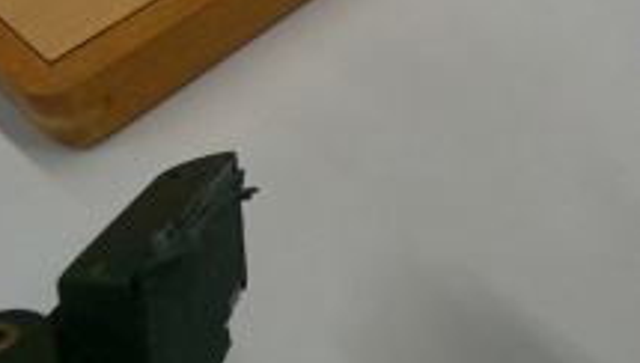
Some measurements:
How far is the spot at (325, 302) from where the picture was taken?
approximately 5.4 inches

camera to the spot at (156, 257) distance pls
approximately 2.9 inches

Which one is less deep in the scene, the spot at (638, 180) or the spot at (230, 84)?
the spot at (638, 180)

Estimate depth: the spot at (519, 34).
approximately 6.9 inches

